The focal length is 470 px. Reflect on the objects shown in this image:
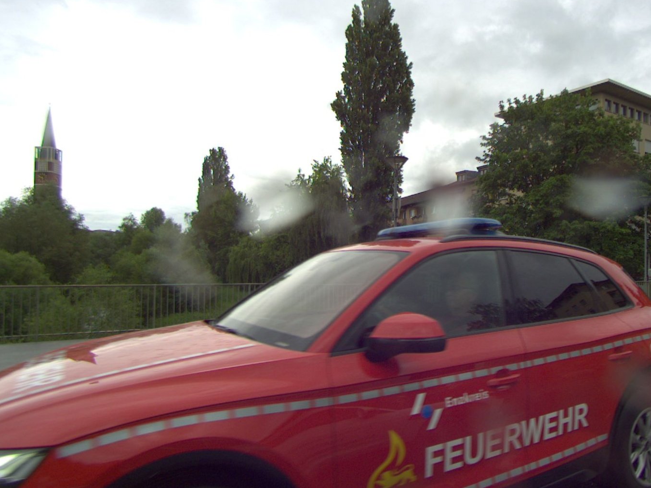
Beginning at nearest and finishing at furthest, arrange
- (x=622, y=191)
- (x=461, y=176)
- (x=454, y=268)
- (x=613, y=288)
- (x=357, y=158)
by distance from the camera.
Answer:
(x=454, y=268)
(x=613, y=288)
(x=622, y=191)
(x=357, y=158)
(x=461, y=176)

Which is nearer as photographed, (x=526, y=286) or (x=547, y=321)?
(x=547, y=321)

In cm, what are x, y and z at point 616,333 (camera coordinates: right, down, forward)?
(177, 52, 274)

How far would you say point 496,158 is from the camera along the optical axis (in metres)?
32.7

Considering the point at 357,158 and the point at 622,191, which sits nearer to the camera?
the point at 622,191

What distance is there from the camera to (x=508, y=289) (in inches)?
114

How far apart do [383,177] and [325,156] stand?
13845 millimetres

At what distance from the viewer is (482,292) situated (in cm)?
250

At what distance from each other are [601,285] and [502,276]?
0.66 meters

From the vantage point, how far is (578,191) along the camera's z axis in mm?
28841

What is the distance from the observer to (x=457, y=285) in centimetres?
240

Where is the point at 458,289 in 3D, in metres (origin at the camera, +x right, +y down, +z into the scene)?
(0.69, 0.22, 2.41)

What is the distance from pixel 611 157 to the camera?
28372 millimetres

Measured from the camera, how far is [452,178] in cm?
6710

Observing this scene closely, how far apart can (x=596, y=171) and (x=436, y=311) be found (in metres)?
31.4

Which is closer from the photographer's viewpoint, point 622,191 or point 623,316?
point 623,316

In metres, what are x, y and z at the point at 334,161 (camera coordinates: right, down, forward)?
(1.49, -11.35, 68.31)

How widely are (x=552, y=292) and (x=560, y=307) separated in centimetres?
12

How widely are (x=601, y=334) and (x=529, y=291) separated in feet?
1.53

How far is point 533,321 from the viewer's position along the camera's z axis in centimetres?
282

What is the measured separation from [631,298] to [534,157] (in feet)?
110

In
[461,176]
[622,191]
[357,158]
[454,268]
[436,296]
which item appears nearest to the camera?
[436,296]

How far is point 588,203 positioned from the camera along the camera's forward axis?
1174 inches
